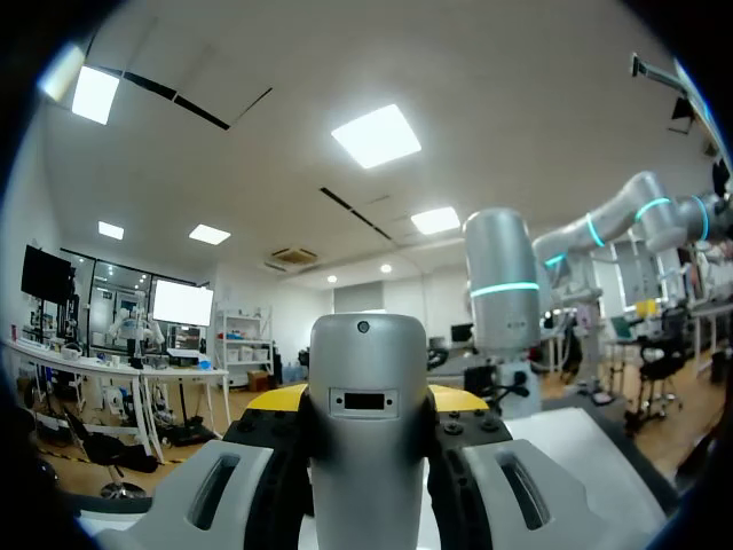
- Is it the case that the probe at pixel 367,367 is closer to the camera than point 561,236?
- Yes.
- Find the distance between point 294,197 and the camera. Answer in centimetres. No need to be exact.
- 267 cm.
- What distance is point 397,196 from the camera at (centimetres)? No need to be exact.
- 282 cm.
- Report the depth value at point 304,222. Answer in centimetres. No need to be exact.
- 329 cm.
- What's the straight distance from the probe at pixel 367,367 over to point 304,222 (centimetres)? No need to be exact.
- 347 cm.
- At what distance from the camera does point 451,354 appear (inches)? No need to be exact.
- 176 in.
